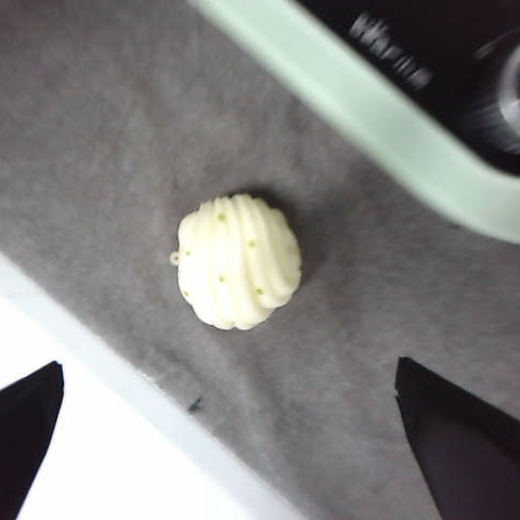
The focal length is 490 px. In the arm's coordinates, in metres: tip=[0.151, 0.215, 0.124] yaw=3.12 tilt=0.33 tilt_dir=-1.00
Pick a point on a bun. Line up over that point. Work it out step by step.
Bun: pixel (239, 261)
Going straight down, the gripper lands at: (266, 312)
Offset right in the image ≈ -0.011 m
Offset up in the image ≈ 0.022 m
Image right, in the arm's axes = (cos(yaw), sin(yaw)) = (cos(3.12), sin(3.12)) = (-1.000, 0.022)
Image up, in the arm's axes = (-sin(yaw), cos(yaw)) = (-0.022, -1.000)
Move = offset right × image right + offset up × image up = -0.011 × (-1.000, 0.022) + 0.022 × (-0.022, -1.000) = (0.011, -0.022) m
Goal = tip + move = (0.151, 0.215) + (0.011, -0.022) = (0.162, 0.193) m
Distance to move = √(0.011² + (-0.022)²) = 0.025 m
Lined up to begin with (within 0.02 m)? 0.025 ≥ 0.02, so no
